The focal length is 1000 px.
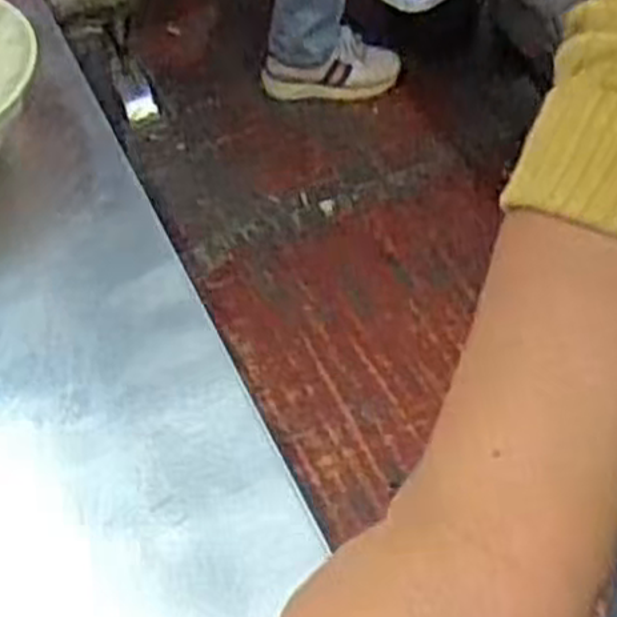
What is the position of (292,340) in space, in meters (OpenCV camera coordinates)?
(-0.027, 0.052, 1.553)

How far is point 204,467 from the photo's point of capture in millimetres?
522

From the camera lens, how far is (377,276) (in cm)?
167.8

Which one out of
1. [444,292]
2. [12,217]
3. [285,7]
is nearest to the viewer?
[12,217]

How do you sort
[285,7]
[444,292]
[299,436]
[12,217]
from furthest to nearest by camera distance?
[285,7], [444,292], [299,436], [12,217]

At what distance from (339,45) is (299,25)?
0.090 metres

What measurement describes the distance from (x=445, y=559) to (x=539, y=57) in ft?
6.211

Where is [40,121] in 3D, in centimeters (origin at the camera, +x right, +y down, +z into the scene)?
(-17.9, -12.4, 66.5)

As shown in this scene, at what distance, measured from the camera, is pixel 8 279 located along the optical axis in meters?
0.613

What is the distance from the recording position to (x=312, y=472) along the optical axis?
1412 mm

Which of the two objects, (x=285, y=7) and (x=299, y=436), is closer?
(x=299, y=436)

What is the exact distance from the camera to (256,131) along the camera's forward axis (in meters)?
1.823

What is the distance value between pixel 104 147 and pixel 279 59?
1228 mm

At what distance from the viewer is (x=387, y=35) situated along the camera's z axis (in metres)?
1.925

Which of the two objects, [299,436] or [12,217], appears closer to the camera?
[12,217]

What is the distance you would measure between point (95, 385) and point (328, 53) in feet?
4.715

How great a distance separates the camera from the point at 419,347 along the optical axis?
5.125ft

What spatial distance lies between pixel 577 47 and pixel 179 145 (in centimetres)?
148.5

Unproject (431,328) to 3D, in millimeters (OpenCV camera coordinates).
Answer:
(185, 34, 1573)

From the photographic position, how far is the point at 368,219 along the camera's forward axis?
5.773ft

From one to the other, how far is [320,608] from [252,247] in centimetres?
142.1

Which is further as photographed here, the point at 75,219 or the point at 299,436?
the point at 299,436

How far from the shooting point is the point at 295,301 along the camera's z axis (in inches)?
63.81
